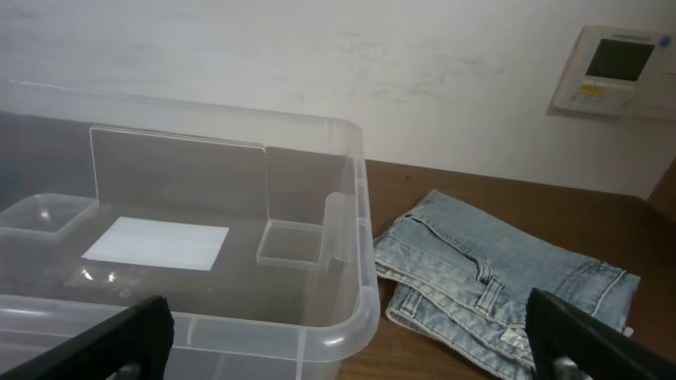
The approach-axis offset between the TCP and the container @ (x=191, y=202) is 288 mm.
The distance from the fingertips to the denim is 294 mm.
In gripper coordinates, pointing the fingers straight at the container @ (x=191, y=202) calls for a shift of 171 mm to the left and 111 mm down.
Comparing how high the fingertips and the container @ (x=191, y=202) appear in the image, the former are lower.
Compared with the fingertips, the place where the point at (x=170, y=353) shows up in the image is lower.
